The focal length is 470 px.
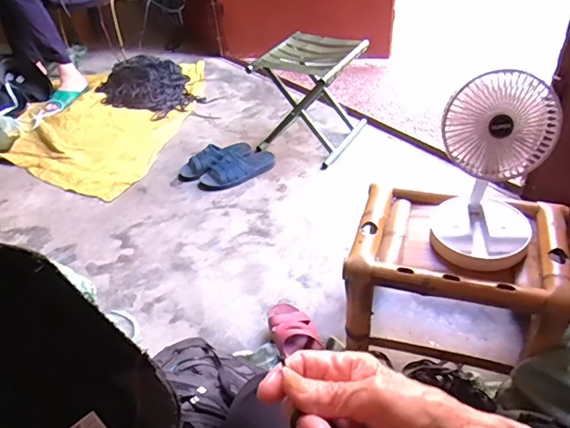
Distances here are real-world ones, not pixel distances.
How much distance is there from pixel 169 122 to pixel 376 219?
1.149m

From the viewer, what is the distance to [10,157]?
5.527 feet

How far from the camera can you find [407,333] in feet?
3.215

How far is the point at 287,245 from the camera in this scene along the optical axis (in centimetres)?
120.4

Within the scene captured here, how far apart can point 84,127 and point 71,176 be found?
0.377 m

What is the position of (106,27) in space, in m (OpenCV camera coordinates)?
(-0.830, -0.870, 2.167)

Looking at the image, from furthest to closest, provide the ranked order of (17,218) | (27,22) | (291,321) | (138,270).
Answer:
(27,22) → (17,218) → (138,270) → (291,321)

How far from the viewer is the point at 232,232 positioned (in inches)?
50.03

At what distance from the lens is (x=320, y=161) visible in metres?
1.490

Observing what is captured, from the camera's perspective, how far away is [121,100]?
1906 millimetres

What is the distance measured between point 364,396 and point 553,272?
61.9 cm

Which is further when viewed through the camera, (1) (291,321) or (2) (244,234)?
(2) (244,234)

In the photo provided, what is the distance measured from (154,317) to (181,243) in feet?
0.835

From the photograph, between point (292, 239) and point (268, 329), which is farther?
point (292, 239)

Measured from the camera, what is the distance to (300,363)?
298mm

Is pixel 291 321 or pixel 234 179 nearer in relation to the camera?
pixel 291 321

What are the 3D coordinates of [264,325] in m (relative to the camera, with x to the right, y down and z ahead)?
(-0.045, 0.240, 1.006)

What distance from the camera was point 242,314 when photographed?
3.498 feet

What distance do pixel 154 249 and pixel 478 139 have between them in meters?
0.868

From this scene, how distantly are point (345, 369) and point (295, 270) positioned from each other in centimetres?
84.2

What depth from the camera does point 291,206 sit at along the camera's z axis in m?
1.330

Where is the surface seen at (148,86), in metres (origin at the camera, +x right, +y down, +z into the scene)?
(-0.558, -0.523, 1.903)

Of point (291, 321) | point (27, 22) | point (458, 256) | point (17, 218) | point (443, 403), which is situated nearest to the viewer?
point (443, 403)
